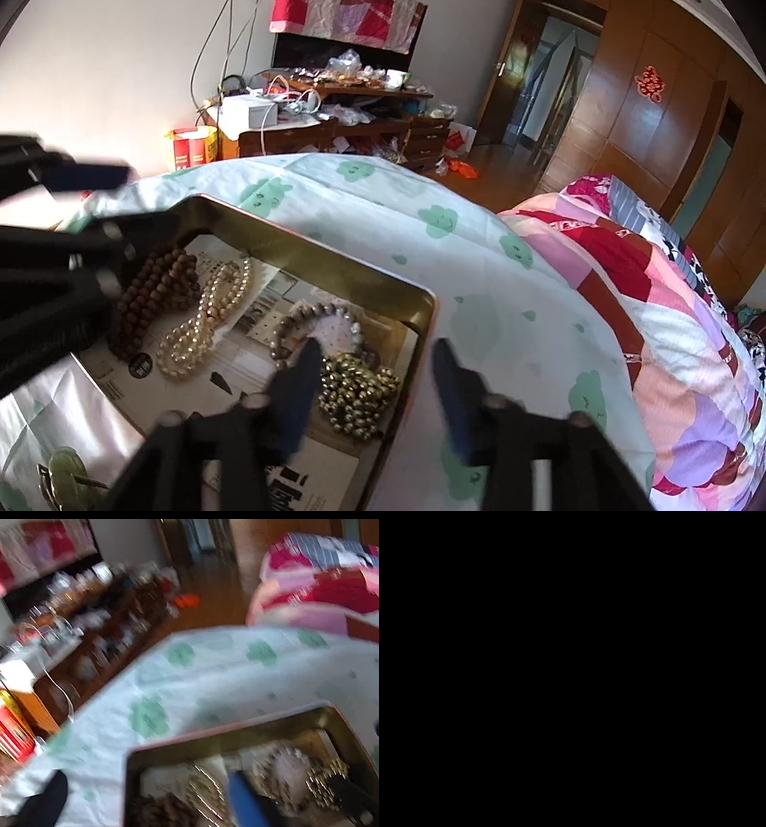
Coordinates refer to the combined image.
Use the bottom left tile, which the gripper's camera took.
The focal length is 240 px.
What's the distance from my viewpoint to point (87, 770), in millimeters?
About 227 millimeters.
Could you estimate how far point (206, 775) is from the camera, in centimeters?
About 21.1 centimeters.
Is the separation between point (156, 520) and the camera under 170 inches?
Yes.
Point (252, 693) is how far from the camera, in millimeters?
About 290 millimeters.
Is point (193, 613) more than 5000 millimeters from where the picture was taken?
No.
